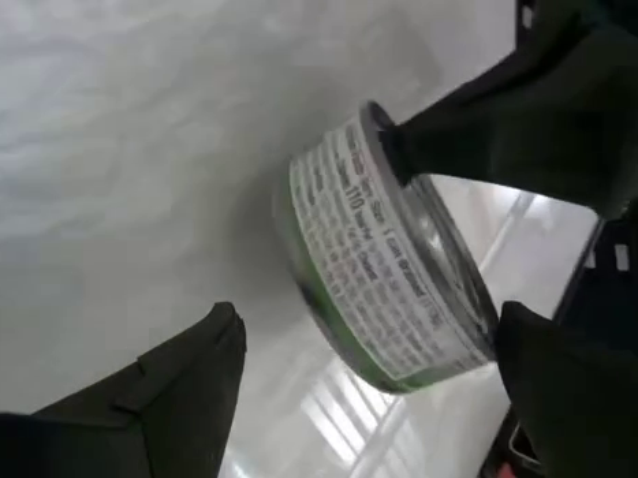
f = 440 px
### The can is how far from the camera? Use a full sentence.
The estimated depth of the can from the camera is 4.3 inches.

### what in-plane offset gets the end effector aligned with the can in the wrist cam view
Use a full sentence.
Lining up the fingers on the can means moving them 0.1 inches to the right and 0.6 inches up.

